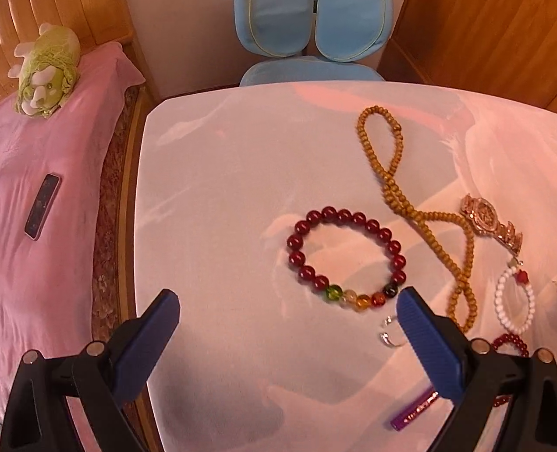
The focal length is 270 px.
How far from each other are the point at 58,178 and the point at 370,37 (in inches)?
33.99

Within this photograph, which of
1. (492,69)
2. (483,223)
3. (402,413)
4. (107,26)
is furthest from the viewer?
(107,26)

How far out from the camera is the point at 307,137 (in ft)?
0.637

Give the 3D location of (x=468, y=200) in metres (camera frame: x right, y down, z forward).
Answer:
(0.150, -0.019, 0.173)

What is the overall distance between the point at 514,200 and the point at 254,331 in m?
0.258

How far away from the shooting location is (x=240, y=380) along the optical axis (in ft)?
0.440

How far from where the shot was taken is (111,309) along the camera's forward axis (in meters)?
0.512

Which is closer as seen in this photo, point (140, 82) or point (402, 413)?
point (402, 413)

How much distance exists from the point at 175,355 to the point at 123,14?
0.975m

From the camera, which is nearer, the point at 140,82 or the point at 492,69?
the point at 492,69

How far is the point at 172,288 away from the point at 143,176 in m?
0.087

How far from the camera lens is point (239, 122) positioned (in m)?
0.198

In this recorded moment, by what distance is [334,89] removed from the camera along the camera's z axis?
21.5 cm

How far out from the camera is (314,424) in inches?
4.90

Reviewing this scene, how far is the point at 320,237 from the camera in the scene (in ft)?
0.547

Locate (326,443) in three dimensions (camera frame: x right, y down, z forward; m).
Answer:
(0.027, 0.131, 0.119)

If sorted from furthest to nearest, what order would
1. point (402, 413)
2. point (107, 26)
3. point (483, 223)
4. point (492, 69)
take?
point (107, 26) > point (492, 69) > point (483, 223) > point (402, 413)

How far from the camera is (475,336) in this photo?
0.142 m

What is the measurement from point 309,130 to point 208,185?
0.087 meters

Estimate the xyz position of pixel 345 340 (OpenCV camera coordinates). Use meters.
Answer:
(0.039, 0.067, 0.144)

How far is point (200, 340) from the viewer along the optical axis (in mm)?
142

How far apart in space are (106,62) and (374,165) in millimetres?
803

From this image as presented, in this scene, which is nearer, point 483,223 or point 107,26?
point 483,223
